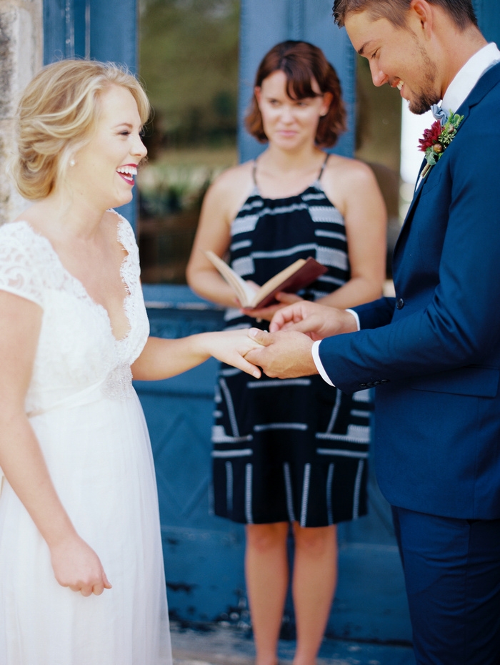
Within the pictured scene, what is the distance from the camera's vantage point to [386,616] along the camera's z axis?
3.10m

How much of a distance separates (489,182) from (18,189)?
1.18 meters

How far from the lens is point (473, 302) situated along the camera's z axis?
159 centimetres

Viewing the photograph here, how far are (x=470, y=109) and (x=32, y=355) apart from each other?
1198 mm

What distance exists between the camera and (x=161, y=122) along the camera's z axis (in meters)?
3.67

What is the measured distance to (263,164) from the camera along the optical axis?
286cm

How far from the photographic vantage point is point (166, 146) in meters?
3.73

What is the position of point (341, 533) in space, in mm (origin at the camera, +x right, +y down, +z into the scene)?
(415, 906, 3141)

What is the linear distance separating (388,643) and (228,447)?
1.21m

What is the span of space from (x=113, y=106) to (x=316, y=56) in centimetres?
116

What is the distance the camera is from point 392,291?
3182 millimetres

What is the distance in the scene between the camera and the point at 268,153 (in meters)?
2.86

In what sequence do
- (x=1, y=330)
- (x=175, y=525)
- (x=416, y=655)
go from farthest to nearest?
1. (x=175, y=525)
2. (x=416, y=655)
3. (x=1, y=330)

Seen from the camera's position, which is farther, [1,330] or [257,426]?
[257,426]

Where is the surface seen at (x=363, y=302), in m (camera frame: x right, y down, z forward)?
(0.44, -0.11, 2.67)

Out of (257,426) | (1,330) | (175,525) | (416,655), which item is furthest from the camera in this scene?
(175,525)

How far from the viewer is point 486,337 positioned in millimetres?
1622

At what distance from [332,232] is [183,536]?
1.60m

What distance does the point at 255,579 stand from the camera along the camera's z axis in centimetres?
283

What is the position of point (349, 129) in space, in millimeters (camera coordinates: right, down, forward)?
(430, -873, 2996)

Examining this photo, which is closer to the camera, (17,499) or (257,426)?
(17,499)

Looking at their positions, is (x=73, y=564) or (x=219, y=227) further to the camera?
(x=219, y=227)

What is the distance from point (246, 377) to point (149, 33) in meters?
1.76
